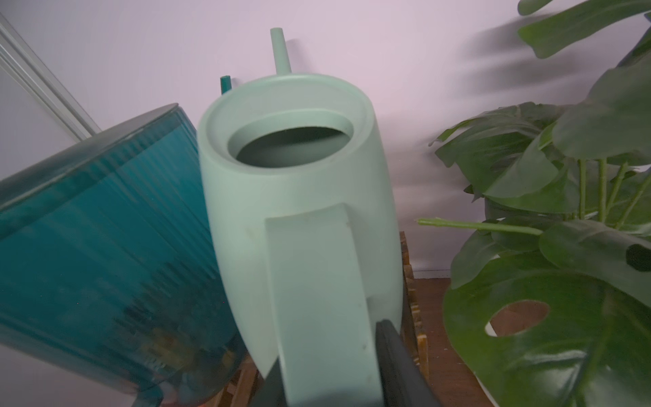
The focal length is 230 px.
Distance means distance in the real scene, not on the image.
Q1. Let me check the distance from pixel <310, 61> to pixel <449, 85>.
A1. Just about 7.0 inches.

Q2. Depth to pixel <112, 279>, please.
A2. 5.1 inches from the camera.

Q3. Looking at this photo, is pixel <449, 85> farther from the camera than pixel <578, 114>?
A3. yes

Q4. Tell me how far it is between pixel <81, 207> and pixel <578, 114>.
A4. Somewhere around 9.9 inches.

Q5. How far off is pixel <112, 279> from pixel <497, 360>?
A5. Approximately 8.9 inches.

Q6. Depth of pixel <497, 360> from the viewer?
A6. It's 5.1 inches away.

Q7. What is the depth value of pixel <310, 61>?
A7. Maybe 11.5 inches.

